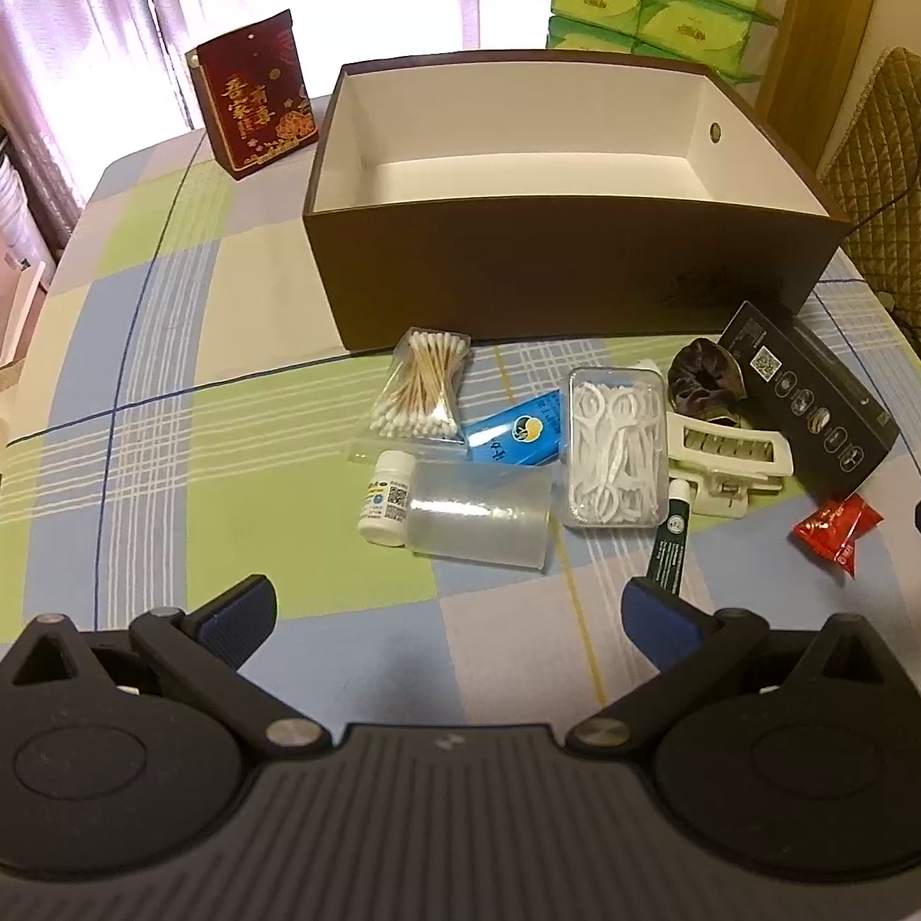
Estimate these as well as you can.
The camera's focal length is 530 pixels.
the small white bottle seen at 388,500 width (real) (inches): 0.9
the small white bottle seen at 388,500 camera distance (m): 0.274
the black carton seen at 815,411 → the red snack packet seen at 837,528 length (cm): 7.0
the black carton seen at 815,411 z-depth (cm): 25.1
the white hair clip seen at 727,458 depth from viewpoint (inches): 10.8
